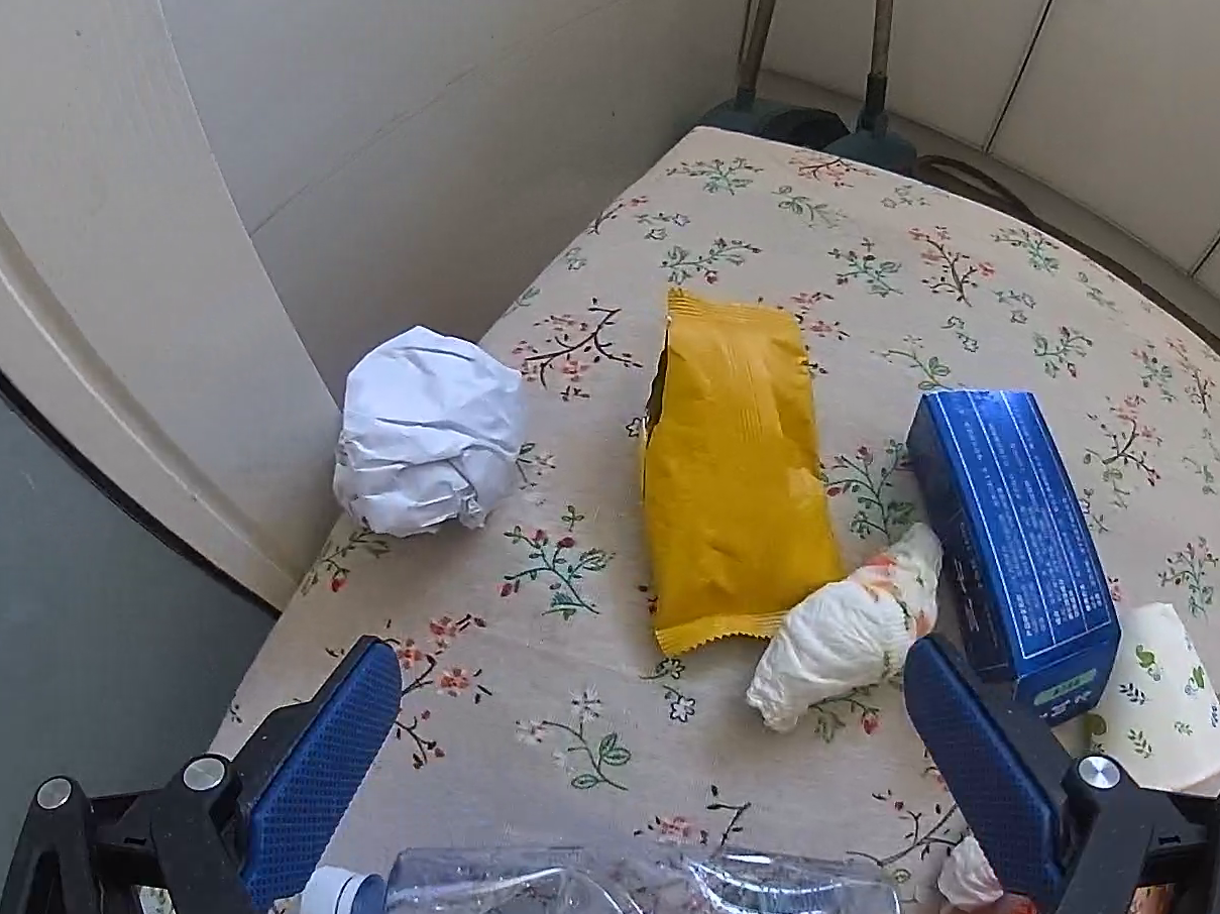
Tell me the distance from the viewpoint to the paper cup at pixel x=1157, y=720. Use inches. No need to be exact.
About 7 in
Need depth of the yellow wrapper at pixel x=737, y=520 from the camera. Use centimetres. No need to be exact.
About 21 cm
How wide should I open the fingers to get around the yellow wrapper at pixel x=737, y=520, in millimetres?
About 64 mm
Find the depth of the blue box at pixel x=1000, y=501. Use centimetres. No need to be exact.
About 20 cm
